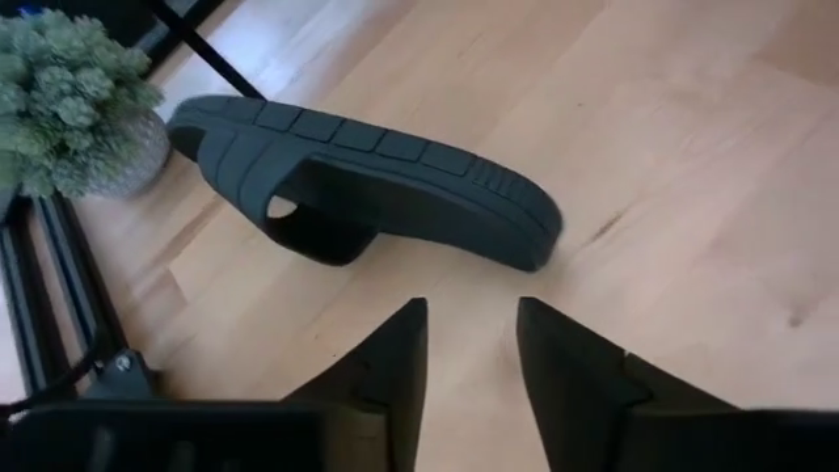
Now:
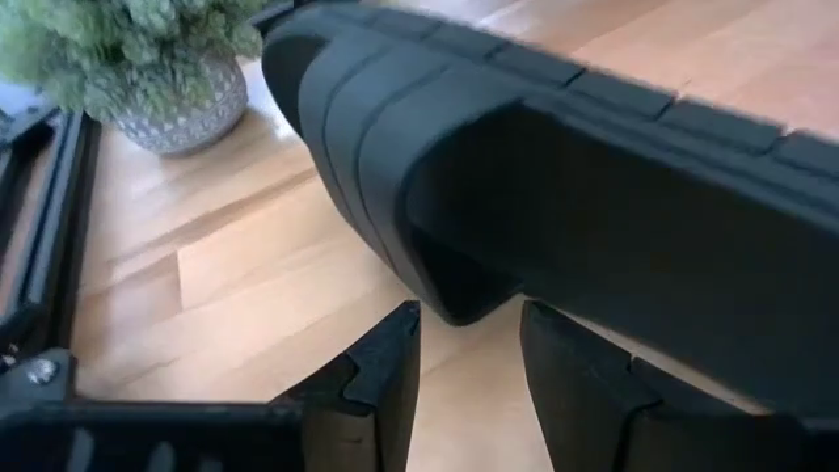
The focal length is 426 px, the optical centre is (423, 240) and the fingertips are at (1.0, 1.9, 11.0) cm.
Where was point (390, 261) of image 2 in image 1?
[285, 248]
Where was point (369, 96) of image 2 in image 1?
[234, 174]
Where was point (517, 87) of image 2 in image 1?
[306, 147]
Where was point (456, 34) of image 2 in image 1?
[271, 117]
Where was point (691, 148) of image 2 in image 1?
[386, 166]
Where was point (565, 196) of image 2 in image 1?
[357, 190]
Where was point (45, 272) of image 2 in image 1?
[89, 306]
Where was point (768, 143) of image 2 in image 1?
[417, 155]
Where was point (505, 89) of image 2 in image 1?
[300, 151]
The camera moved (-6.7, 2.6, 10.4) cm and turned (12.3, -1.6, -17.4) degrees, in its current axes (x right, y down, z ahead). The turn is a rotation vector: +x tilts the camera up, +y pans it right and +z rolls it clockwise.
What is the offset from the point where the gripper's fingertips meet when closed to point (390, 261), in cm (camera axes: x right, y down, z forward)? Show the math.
Same point in image 1: (285, 248)
Lens distortion: small
Corrected for the turn = (285, 248) rotated by (-12.3, 1.6, 17.4) degrees = (286, 299)
Disparity in x = 286 − 390 = -104 px
Pixels from centre = 286 − 423 = -137 px
Depth = (focal length × move right − pixels from centre × move ahead) / disparity = (426 × (-6.7) − (-137) × 10.4) / (-104) = (-2854.2 − (-1424.8)) / (-104) = -1429.4 / (-104) = 13.7 cm
Right of the camera = (x − centre x) × depth / focal length = (390 − 423) × 13.7 / 426 = -1.1 cm
Down from the camera = (y − centre y) × depth / focal length = (261 − 240) × 13.7 / 426 = 0.7 cm
From the fingertips = (right, down, depth) − fingertips = (-1.1, 0.7, 13.7) − (1.0, 1.9, 11.0) = (-2.1, -1.2, 2.7) cm
Between the fingers? no
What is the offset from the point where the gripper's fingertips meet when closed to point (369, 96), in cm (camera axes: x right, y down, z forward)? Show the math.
Same point in image 1: (234, 174)
Lens distortion: small
Corrected for the turn = (234, 174) rotated by (-12.3, 1.6, 17.4) degrees = (266, 215)
Disparity in y = 215 − 96 = 119 px
Pixels from centre = 215 − 240 = -25 px
Depth = (focal length × move down − pixels from centre × move ahead) / disparity = (426 × 2.6 − (-25) × 10.4) / 119 = (1107.6 − (-260)) / 119 = 1367.6 / 119 = 11.5 cm
Right of the camera = (x − centre x) × depth / focal length = (369 − 423) × 11.5 / 426 = -1.5 cm
Down from the camera = (y − centre y) × depth / focal length = (96 − 240) × 11.5 / 426 = -3.9 cm
From the fingertips = (right, down, depth) − fingertips = (-1.5, -3.9, 11.5) − (1.0, 1.9, 11.0) = (-2.5, -5.8, 0.5) cm
Between the fingers? no
